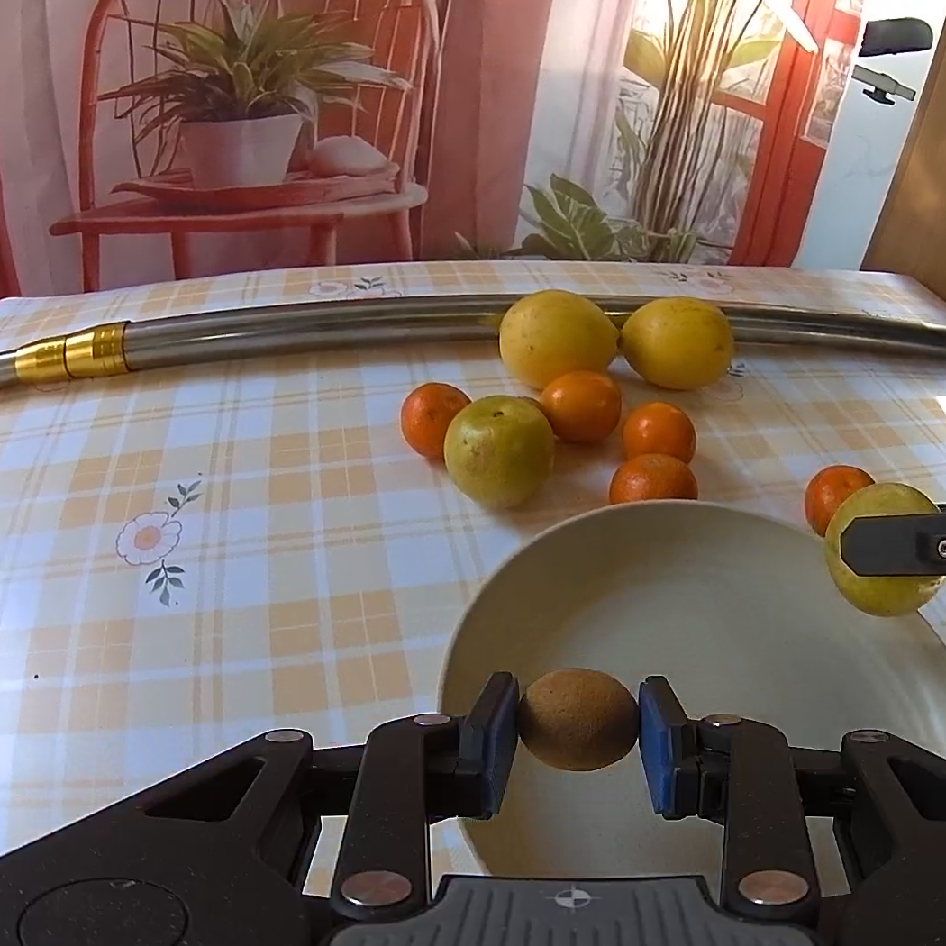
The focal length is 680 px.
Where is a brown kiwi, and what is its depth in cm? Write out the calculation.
Pixel: (578, 719)
Edge pixels: (578, 668), (578, 772)
Size in the image = 772 - 668 = 104 px
Actual size ≈ 2.2 cm
Distance = focal length * actual size / size in the image = 680 * 2.2 / 104 = 14.4 cm
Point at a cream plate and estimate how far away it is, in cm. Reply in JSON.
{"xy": [712, 606], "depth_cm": 26.3}
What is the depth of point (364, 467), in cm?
29.6
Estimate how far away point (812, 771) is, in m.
0.091
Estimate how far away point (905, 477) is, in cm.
36.3
